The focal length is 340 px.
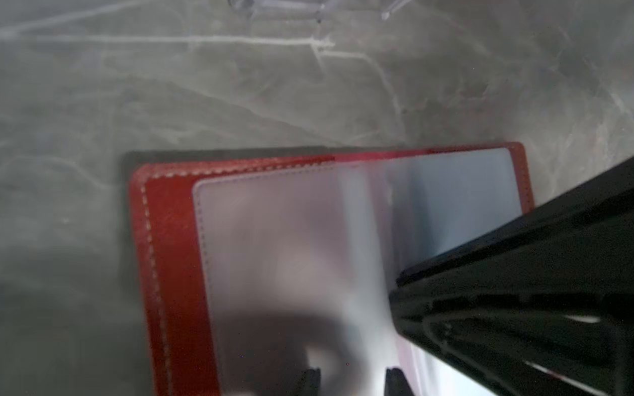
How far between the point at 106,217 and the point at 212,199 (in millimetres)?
26

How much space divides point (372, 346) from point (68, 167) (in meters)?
0.10

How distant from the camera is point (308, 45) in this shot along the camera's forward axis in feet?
0.40

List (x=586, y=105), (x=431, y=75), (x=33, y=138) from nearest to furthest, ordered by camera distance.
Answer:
(x=33, y=138) < (x=431, y=75) < (x=586, y=105)

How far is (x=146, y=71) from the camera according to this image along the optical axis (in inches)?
4.04

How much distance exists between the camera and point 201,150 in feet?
0.35

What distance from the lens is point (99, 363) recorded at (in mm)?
93

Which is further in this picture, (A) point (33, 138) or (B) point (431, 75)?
(B) point (431, 75)

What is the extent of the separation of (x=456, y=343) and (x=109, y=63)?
12.3cm

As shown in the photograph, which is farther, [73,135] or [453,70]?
[453,70]

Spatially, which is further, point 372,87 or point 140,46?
point 372,87

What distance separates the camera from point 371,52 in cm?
13.0

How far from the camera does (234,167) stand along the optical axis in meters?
0.10

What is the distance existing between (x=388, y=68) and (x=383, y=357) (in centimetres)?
10.3

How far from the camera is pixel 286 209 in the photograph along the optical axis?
0.360ft

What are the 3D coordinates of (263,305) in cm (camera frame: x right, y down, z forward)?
(-1.5, 3.0, 10.5)

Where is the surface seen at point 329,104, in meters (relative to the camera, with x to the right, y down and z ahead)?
(0.005, -0.032, 0.121)

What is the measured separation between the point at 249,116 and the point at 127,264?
0.169ft

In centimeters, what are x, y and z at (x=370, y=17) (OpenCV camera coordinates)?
(2.2, -6.7, 13.2)

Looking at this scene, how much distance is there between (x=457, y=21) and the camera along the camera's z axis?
0.15 m

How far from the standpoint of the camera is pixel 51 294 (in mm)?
91

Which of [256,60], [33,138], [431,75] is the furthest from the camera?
[431,75]

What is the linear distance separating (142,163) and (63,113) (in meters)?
0.02
